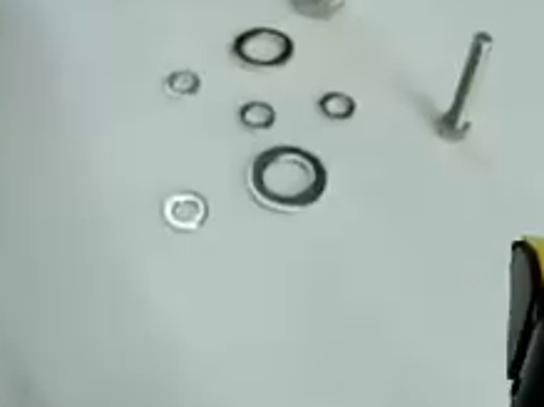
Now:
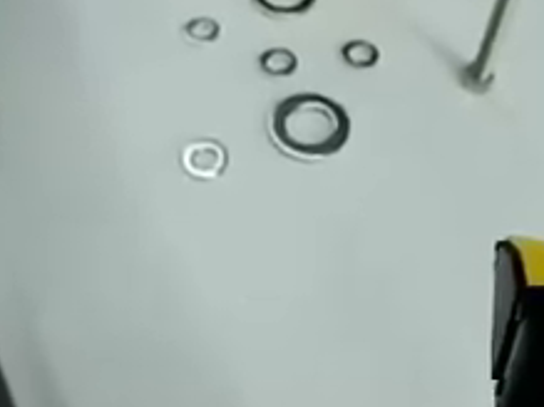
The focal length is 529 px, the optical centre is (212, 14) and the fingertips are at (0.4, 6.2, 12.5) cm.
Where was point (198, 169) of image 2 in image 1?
[179, 221]
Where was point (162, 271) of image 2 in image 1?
[146, 320]
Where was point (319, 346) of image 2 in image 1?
[299, 391]
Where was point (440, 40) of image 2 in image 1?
[417, 91]
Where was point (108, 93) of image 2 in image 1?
[91, 144]
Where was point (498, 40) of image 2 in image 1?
[472, 91]
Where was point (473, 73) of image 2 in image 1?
[448, 122]
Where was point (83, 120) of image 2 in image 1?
[67, 170]
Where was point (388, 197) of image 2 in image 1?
[365, 246]
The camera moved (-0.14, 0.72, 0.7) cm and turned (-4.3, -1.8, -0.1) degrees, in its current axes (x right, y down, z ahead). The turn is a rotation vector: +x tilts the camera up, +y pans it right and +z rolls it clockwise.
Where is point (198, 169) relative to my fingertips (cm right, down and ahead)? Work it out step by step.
Match in image 1: (179, 221)
Lens distortion: too large to triangulate
Depth by eye ≈ 21.3 cm
Right of the camera ≈ -0.6 cm
Down from the camera ≈ 6.5 cm
From the fingertips = (right, down, depth) − fingertips = (-0.6, 6.5, 21.3) − (0.4, 6.2, 12.5) = (-1.0, 0.3, 8.8) cm
Is that point where the fingertips would close? no
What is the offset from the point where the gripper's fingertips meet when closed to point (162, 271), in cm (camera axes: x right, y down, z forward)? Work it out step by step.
Match in image 1: (146, 320)
Lens distortion: too large to triangulate
Depth by eye ≈ 18.0 cm
Right of the camera ≈ -1.9 cm
Down from the camera ≈ 9.6 cm
From the fingertips = (right, down, depth) − fingertips = (-1.9, 9.6, 18.0) − (0.4, 6.2, 12.5) = (-2.3, 3.4, 5.5) cm
Is that point where the fingertips would close? no
